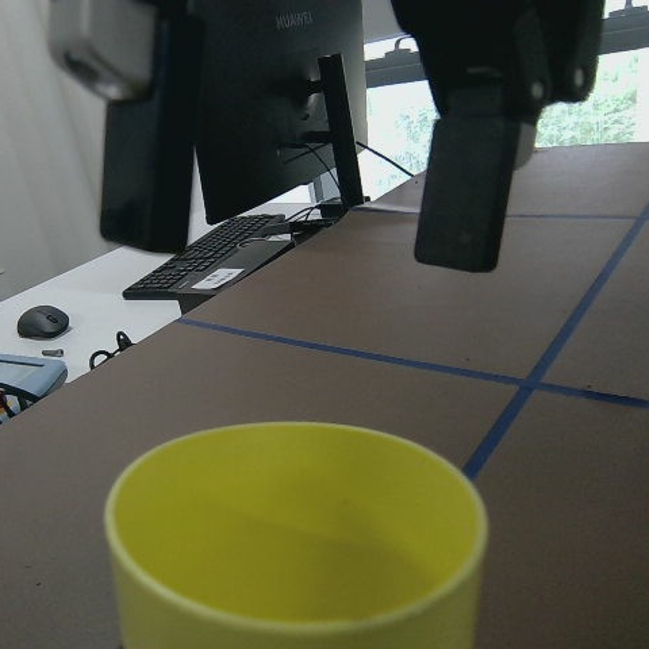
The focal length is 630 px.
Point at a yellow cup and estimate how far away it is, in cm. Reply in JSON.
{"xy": [298, 534], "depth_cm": 15.9}
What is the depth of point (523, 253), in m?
0.709
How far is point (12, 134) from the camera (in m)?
2.523
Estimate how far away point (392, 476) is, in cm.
14.9
